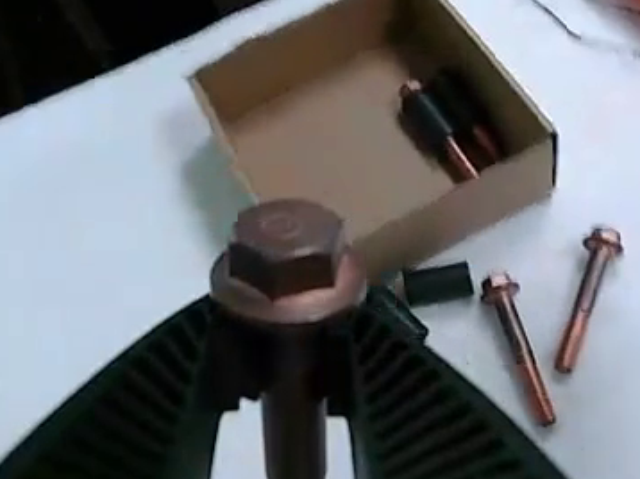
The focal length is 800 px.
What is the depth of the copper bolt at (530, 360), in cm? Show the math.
Physical span ≈ 7.3 cm
Edge pixels: (492, 272), (555, 418)
Apparent span = √((555 − 492)² + (418 − 272)²) = 159 px
Distance from the camera = focal length × physical span ÷ apparent span = 800 × 7.3 ÷ 159 = 36.7 cm
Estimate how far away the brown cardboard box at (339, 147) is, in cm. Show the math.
Physical span ≈ 15.9 cm
Edge pixels: (251, 193), (499, 65)
Apparent span = √((499 − 251)² + (193 − 65)²) = 279 px
Distance from the camera = focal length × physical span ÷ apparent span = 800 × 15.9 ÷ 279 = 45.6 cm
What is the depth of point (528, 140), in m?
0.41
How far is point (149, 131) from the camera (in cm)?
51.7
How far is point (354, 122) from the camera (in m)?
0.48
